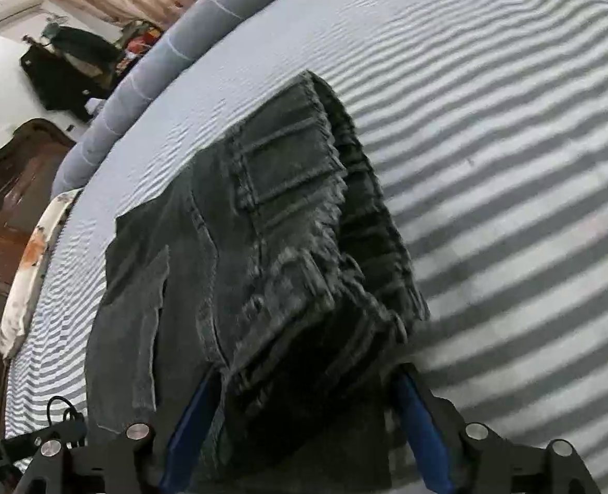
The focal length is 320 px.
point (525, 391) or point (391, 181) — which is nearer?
point (525, 391)

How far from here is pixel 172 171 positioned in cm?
34.0

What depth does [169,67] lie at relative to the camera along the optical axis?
0.83 metres

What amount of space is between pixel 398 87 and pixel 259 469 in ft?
0.73

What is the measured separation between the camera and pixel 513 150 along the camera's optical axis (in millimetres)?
114

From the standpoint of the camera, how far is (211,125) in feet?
1.10

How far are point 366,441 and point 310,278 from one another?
0.234 ft

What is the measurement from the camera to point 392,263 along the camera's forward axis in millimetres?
109

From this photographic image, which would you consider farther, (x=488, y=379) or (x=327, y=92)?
(x=327, y=92)

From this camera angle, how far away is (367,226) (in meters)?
0.12

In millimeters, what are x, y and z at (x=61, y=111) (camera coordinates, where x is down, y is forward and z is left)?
(-1081, 1714, 1793)

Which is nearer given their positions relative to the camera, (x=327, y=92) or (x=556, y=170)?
(x=556, y=170)

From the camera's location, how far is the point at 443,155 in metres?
0.14

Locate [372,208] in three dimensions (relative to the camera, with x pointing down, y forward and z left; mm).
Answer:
(-15, 116, -25)

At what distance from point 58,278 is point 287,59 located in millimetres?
663

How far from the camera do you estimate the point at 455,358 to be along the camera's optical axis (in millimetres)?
102
